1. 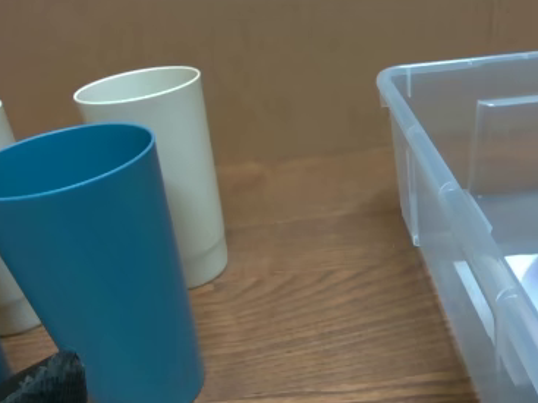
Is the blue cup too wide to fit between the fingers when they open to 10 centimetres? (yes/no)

No.

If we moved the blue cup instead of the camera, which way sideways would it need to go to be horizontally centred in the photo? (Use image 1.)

Right.

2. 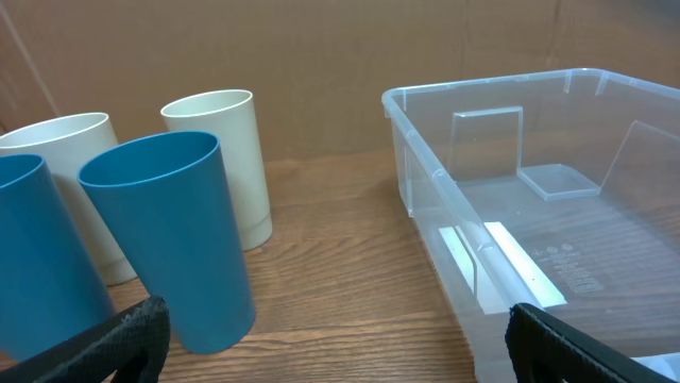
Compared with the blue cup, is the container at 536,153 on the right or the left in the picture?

Right.

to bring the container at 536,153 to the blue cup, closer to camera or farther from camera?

Closer.

